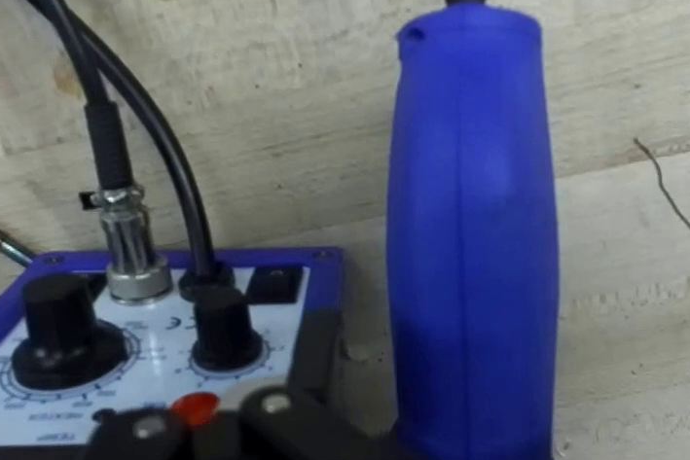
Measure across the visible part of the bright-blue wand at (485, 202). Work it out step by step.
Actual size ≈ 3.5 cm
Edges: (388, 203), (556, 202)
Size in the image = √((556 - 388)² + (203 - 202)²) = 168 px
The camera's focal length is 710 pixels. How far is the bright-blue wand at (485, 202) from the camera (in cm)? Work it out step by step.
Depth = focal length × actual size / size in the image = 710 × 3.5 / 168 = 14.8 cm
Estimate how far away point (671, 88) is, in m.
0.219
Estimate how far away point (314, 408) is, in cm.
11.3
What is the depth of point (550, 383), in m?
0.154
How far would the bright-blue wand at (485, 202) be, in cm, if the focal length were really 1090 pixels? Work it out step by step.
Depth = focal length × actual size / size in the image = 1090 × 3.5 / 168 = 22.7 cm
